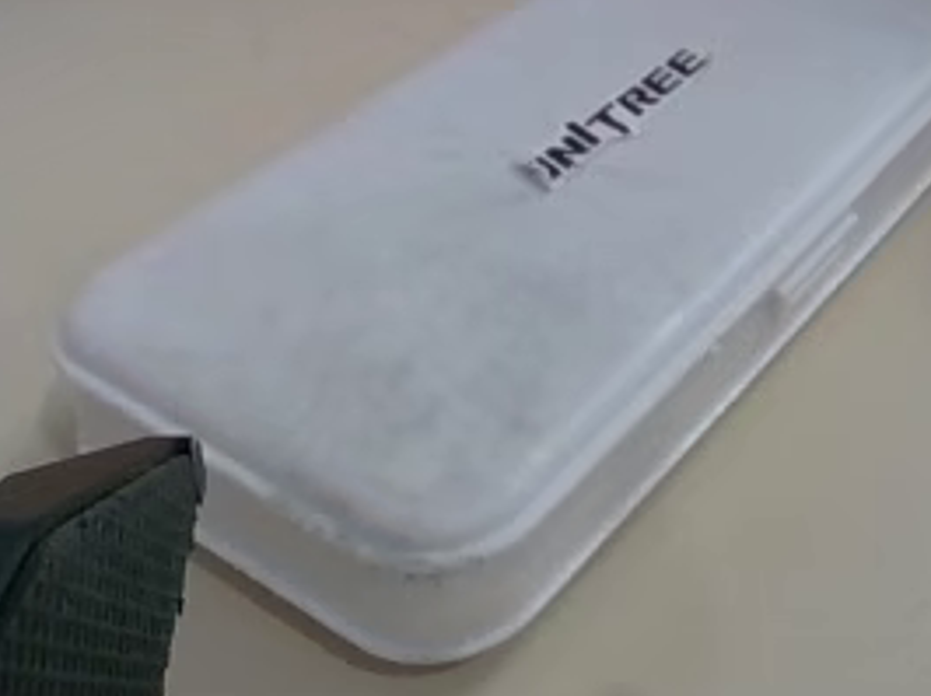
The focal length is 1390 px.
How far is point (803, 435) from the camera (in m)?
0.218
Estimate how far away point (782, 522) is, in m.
0.206
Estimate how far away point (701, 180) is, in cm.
21.2
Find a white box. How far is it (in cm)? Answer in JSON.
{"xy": [442, 341], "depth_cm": 18.4}
